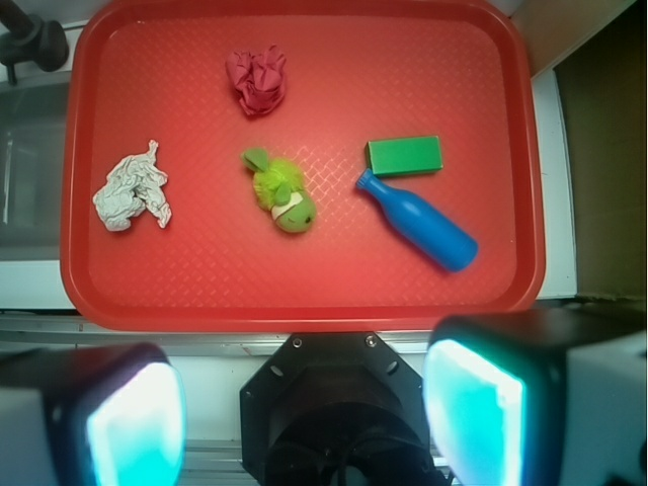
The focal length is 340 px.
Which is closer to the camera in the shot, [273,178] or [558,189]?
[273,178]

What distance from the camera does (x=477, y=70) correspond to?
0.970 ft

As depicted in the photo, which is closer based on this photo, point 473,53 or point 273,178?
point 273,178

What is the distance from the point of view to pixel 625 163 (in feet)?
0.789

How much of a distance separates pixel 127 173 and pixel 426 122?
259 millimetres

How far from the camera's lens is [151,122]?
28.6cm

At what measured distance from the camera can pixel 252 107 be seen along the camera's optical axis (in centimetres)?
27.0

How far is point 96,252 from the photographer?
0.279 m

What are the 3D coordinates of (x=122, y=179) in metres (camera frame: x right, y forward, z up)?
(-0.151, 0.265, 0.055)

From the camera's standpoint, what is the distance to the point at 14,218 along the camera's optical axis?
0.949 feet

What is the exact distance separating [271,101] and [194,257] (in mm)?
144

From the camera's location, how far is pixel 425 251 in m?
0.270

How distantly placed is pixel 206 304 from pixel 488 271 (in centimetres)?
24.3

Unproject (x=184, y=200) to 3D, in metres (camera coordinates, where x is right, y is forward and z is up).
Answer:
(-0.105, 0.283, 0.040)

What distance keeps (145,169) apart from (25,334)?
18.9 centimetres

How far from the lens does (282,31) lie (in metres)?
0.293

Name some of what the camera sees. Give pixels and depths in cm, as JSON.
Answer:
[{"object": "block", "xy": [405, 156], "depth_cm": 27.2}, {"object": "tray", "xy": [304, 294], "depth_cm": 28.2}, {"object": "blue bottle", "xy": [417, 220], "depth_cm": 25.9}]
